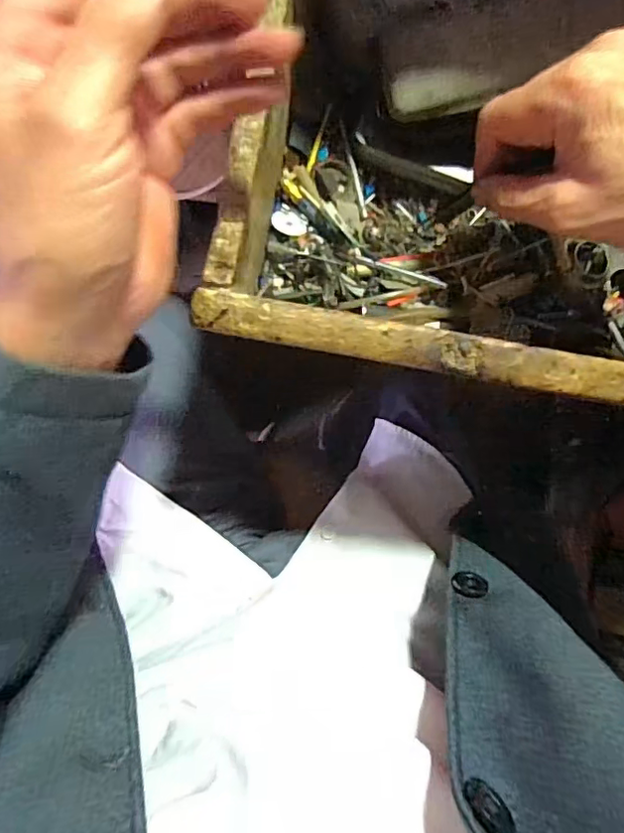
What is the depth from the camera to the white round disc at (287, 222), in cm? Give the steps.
Opposite edges: (272, 213), (307, 231)
Real size across the view ≈ 2.5 cm
Apparent size = √((307 − 272)² + (231 − 213)²) = 39 px
Focal length ≈ 560 px
Distance from the camera = focal length × real size / apparent size = 560 × 2.5 / 39 = 35.9 cm
